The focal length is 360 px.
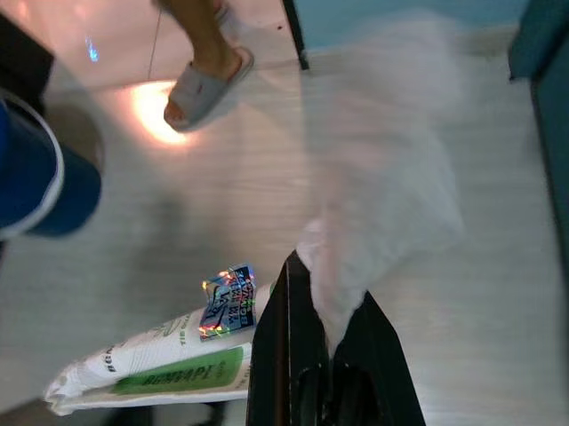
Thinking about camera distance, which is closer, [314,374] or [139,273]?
[314,374]

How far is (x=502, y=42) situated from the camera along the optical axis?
2.600 ft

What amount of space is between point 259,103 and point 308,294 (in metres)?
0.886

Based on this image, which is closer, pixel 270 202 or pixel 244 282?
pixel 244 282

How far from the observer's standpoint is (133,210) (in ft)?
2.995

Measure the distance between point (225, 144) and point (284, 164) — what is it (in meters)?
0.172

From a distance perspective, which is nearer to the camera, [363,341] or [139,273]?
[363,341]

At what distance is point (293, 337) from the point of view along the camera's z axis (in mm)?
71

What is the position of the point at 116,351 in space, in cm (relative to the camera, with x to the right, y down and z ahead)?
(-6.5, 5.6, 13.9)

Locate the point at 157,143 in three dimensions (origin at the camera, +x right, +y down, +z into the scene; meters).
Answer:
(-0.341, -0.175, 0.969)

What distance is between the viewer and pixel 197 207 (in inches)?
34.06

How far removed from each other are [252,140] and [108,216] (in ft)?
1.396

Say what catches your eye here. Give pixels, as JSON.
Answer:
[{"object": "crumpled white tissue", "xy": [382, 203]}]

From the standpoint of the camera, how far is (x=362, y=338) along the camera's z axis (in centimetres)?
7.2

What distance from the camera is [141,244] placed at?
872mm

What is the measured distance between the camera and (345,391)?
6.8cm

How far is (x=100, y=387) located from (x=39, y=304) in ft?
3.073

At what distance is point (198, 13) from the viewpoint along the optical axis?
844 mm
